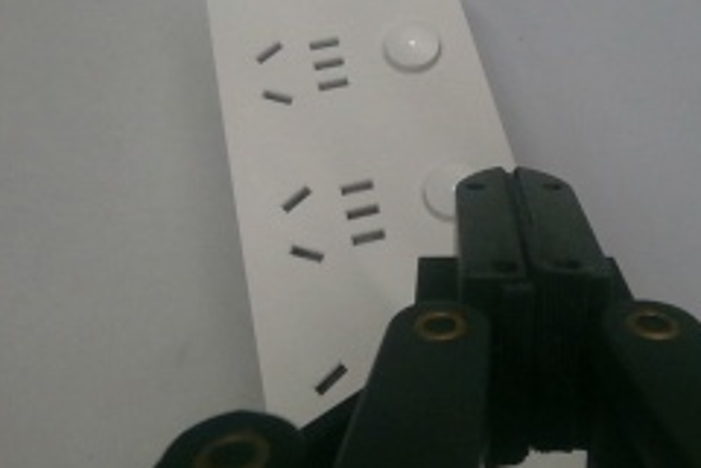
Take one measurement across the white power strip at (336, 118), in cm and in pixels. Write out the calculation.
Real span ≈ 6.7 cm
Endpoints: (227, 135), (492, 95)
Apparent span = √((492 - 227)² + (135 - 95)²) = 268 px
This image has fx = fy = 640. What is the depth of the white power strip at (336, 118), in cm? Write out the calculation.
Distance from the camera = focal length · real span / apparent span = 640 · 6.7 / 268 = 16.0 cm
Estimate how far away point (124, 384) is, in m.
0.159
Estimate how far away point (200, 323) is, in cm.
16.6
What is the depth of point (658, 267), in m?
0.180
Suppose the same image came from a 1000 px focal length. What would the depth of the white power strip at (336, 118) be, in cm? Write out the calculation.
Distance from the camera = focal length · real span / apparent span = 1000 · 6.7 / 268 = 25.0 cm
